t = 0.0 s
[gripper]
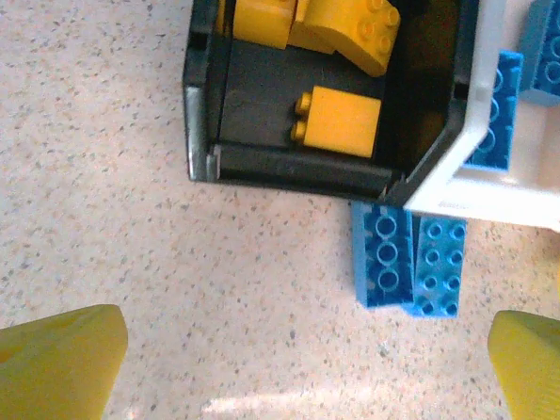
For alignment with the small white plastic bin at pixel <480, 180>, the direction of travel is right.
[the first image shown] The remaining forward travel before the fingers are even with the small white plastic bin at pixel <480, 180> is 119 mm.
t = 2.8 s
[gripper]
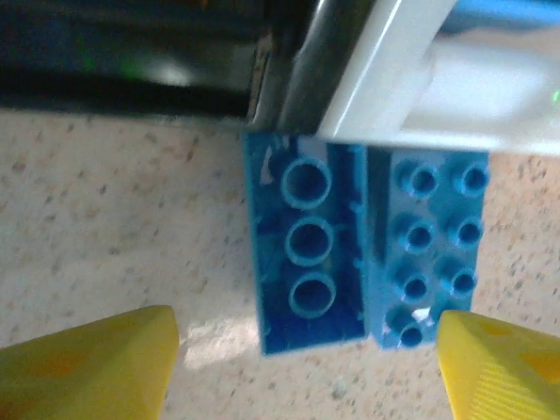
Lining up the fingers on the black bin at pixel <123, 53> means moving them 32 mm left and 66 mm up.
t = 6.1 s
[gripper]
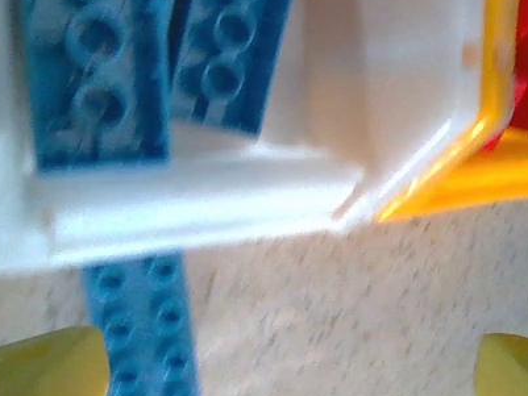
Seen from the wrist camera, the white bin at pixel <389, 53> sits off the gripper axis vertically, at 35 mm up.
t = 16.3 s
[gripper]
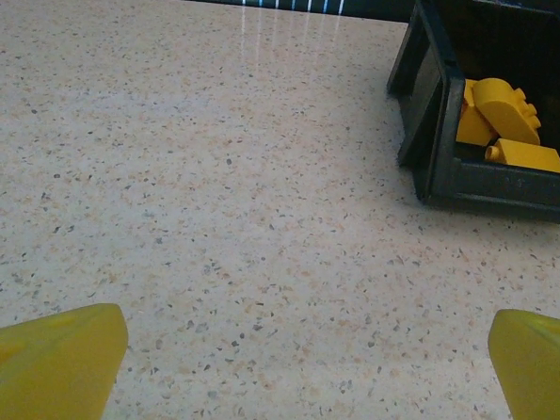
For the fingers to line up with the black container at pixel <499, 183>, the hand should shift 104 mm right.
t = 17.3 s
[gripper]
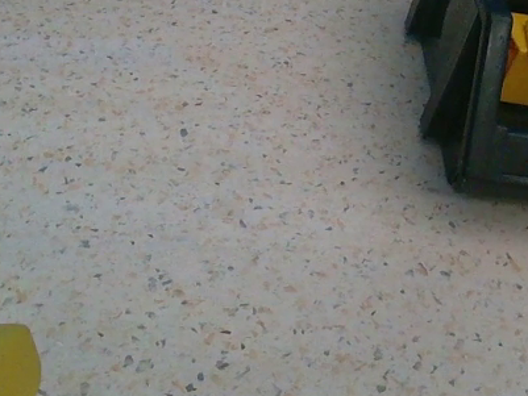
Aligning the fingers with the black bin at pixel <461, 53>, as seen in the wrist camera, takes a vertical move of 20 mm up.
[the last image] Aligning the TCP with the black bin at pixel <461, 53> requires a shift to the right.
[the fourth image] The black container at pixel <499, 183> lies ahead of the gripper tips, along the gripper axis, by 113 mm.
